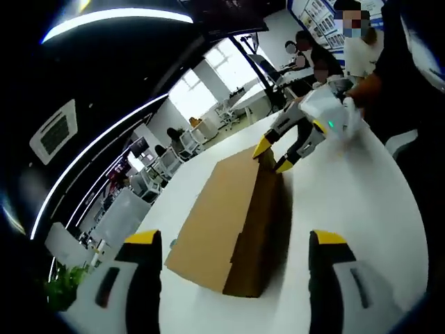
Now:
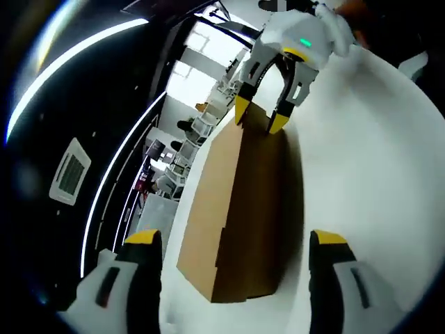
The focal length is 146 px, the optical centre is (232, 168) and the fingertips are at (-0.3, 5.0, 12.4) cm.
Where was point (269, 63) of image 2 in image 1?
[295, 122]
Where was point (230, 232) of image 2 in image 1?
[242, 242]
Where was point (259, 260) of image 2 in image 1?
[255, 266]
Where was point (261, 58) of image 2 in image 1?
[292, 116]
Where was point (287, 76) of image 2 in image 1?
[301, 134]
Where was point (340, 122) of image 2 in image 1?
[328, 175]
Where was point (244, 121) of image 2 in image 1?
[260, 157]
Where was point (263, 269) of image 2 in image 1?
[256, 275]
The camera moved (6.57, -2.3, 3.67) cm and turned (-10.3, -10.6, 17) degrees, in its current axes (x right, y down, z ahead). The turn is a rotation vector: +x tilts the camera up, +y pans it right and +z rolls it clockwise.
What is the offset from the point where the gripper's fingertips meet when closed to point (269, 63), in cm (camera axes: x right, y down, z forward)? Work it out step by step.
Match in image 1: (295, 122)
Lens distortion: large, but it mostly cancels out here
Corrected for the turn = (295, 122) rotated by (10.3, 10.6, -17) degrees = (313, 60)
Shift in x = 313 - 269 = 44 px
Pixels from centre = 313 - 232 = 81 px
Depth = (focal length * move right - pixels from centre * move ahead) / shift = (146 * 6.57 - 81 * 3.67) / 44 = (959.22 - 297.27) / 44 = 661.95 / 44 = 15.0 cm
Right of the camera ≈ 4.9 cm
Down from the camera ≈ -13.8 cm
Offset = (right, down, depth) - fingertips = (4.9, -13.8, 15.0) - (-0.3, 5.0, 12.4) = (5.2, -18.8, 2.6) cm
Between the fingers? no
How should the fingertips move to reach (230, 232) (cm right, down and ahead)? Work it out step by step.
Match in image 1: (242, 242)
Lens distortion: small
Corrected for the turn = (242, 242) rotated by (10.3, 10.6, -17) degrees = (285, 204)
Shift in x = 285 - 230 = 55 px
Pixels from centre = 285 - 232 = 53 px
Depth = (focal length * move right - pixels from centre * move ahead) / shift = (146 * 6.57 - 53 * 3.67) / 55 = (959.22 - 194.51) / 55 = 764.71 / 55 = 13.9 cm
Right of the camera ≈ -0.2 cm
Down from the camera ≈ 6.5 cm
Offset = (right, down, depth) - fingertips = (-0.2, 6.5, 13.9) - (-0.3, 5.0, 12.4) = (0.1, 1.5, 1.5) cm
Between the fingers? maybe
